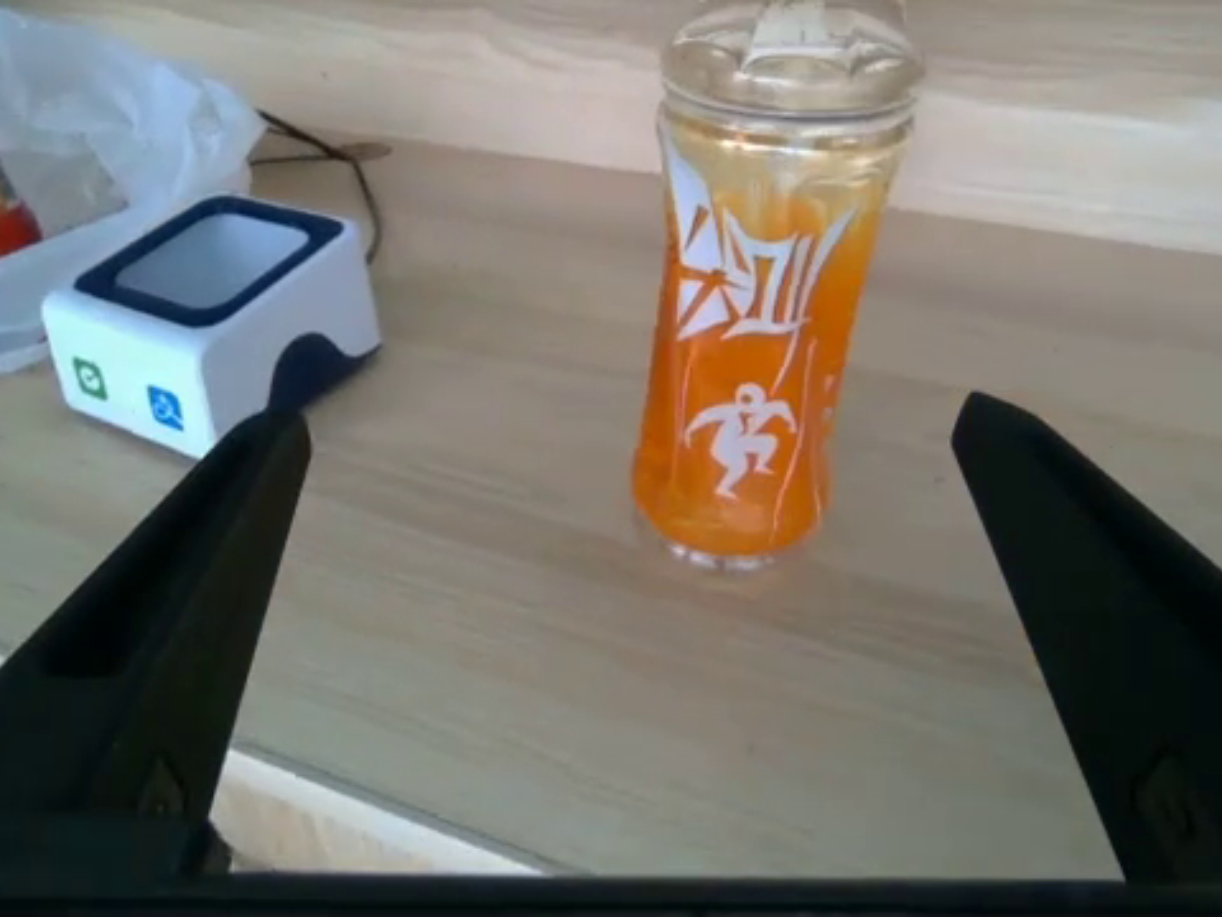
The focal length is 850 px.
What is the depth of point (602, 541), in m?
0.326
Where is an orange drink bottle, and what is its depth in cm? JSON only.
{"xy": [793, 72], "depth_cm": 19.9}
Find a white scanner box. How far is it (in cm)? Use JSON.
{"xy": [215, 327], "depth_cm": 33.2}
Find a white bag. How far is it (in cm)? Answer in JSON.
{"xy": [126, 136], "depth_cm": 57.5}
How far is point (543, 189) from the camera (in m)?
0.611
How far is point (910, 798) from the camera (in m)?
0.249
